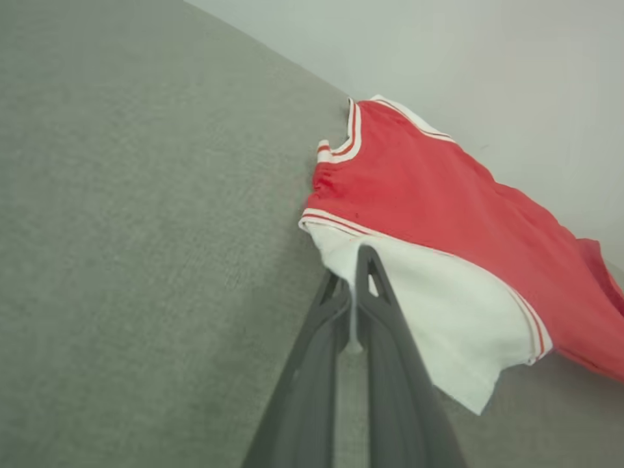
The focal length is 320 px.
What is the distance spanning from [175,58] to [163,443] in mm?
276

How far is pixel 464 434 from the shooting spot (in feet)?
0.550

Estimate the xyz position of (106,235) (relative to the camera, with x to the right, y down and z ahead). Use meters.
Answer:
(-0.097, 0.001, 0.161)

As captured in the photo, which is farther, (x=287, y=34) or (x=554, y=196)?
(x=554, y=196)

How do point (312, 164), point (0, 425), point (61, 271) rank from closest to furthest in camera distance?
1. point (0, 425)
2. point (61, 271)
3. point (312, 164)

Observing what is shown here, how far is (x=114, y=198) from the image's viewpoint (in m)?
0.172

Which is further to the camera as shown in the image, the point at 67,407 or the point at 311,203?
the point at 311,203

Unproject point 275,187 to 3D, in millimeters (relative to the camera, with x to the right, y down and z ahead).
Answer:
(-24, -31, 217)

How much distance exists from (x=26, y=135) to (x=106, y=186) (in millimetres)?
51

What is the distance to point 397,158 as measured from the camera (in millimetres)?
272

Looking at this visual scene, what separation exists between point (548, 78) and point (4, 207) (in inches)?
25.76

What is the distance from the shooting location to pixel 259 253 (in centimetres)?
18.4

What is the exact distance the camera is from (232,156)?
21.9cm

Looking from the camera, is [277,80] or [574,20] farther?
[574,20]

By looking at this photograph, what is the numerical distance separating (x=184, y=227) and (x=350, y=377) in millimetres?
115

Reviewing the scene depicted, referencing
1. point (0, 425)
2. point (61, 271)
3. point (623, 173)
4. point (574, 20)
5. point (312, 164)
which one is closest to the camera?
point (0, 425)

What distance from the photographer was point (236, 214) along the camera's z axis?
0.632 ft

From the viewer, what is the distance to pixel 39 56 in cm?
21.7

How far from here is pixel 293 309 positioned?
17.2 cm

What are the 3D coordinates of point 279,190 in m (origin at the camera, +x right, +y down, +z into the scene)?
(-0.021, -0.029, 0.217)

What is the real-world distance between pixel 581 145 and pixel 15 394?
0.755 meters

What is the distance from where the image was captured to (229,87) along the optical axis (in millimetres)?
274

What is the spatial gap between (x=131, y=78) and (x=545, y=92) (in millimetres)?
585
